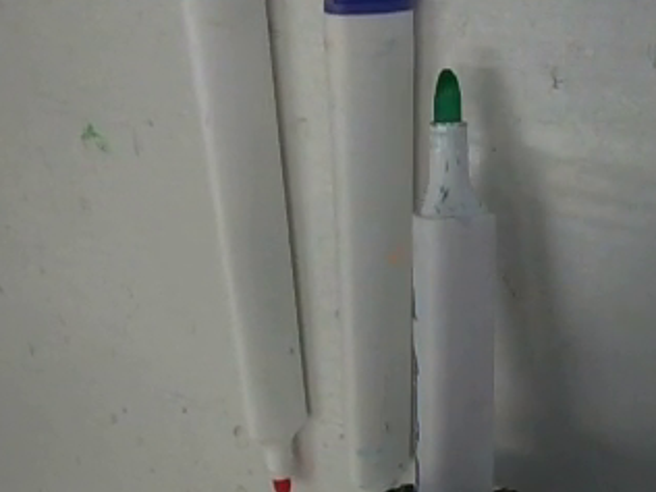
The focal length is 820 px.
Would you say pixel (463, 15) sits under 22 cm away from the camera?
Yes
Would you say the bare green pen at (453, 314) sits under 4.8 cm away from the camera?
No
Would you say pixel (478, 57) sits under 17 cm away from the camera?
Yes
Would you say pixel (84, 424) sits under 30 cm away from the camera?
Yes
